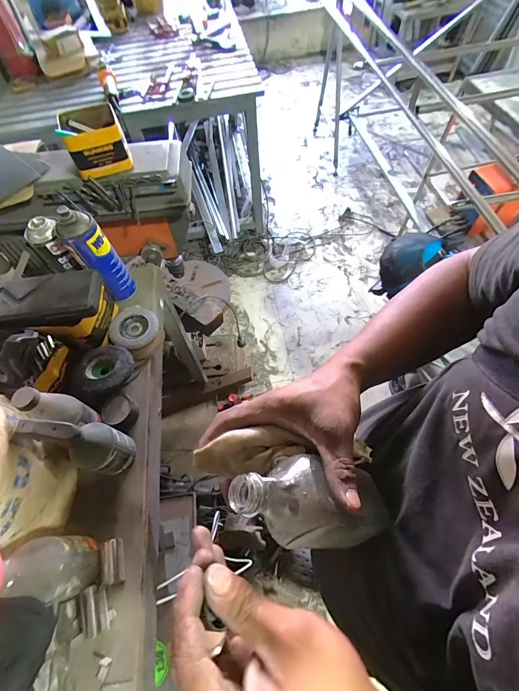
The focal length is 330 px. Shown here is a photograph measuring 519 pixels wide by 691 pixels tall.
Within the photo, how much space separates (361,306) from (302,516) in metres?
1.670

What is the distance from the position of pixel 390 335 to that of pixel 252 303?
1.544 meters

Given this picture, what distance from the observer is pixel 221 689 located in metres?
0.182

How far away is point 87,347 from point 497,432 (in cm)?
60.5

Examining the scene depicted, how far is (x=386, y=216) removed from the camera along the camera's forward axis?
6.559 ft

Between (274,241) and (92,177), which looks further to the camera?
(274,241)

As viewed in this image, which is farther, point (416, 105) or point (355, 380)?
point (416, 105)

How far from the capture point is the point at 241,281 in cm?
197.6

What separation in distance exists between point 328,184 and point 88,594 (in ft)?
7.905

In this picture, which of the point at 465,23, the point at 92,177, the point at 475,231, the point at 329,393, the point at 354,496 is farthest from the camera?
the point at 465,23

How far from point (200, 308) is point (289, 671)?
96.9 centimetres

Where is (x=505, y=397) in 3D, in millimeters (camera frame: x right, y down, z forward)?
(176, 37, 235)

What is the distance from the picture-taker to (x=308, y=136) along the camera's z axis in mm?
2435

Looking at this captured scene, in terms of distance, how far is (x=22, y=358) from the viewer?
0.442m

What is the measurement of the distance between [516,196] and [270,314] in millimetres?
1177

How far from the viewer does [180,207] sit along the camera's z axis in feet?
2.551

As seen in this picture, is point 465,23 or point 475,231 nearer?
point 475,231

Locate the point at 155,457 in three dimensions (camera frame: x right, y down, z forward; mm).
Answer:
(-173, 186, 546)

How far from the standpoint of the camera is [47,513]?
17.05 inches

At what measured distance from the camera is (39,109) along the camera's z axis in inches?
61.30

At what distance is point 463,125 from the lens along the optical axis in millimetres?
1896

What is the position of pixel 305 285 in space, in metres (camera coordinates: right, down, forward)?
(0.273, -0.360, 1.919)

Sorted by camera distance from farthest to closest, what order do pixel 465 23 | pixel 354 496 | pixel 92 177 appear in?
pixel 465 23 → pixel 92 177 → pixel 354 496
